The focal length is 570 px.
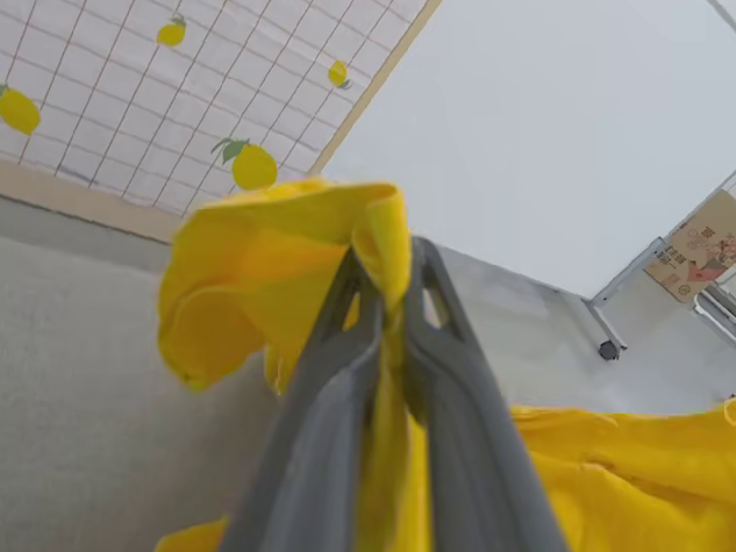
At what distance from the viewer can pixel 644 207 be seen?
155.2 centimetres

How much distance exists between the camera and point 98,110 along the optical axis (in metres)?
0.764

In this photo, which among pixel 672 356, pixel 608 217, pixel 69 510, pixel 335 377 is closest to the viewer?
pixel 335 377

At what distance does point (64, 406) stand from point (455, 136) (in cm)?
102.5

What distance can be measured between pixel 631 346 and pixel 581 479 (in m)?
2.046

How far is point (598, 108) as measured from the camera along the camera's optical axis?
49.05 inches

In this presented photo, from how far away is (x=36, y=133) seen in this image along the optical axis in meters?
0.764

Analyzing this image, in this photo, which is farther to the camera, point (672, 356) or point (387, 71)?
point (672, 356)

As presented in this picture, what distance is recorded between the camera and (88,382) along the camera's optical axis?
0.315 metres

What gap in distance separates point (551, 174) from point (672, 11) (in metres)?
0.430

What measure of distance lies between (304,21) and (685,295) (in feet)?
9.080

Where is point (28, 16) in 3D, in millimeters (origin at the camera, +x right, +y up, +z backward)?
(-415, 316, -653)

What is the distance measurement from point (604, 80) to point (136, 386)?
1.180 meters

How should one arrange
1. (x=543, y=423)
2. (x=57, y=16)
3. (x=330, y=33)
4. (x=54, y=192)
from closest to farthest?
(x=543, y=423), (x=57, y=16), (x=330, y=33), (x=54, y=192)

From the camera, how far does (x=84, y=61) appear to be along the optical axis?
2.328ft

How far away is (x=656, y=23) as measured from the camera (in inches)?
44.00

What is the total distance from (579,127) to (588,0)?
0.306m

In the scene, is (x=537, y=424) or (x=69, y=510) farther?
(x=537, y=424)

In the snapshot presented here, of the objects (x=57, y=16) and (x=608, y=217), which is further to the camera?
(x=608, y=217)

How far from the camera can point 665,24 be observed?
112.8 centimetres

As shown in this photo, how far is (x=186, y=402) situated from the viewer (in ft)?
1.129

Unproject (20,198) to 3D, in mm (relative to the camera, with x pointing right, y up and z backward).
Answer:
(-520, 117, -830)

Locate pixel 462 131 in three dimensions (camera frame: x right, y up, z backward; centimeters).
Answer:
(20.1, 31.2, -119.0)
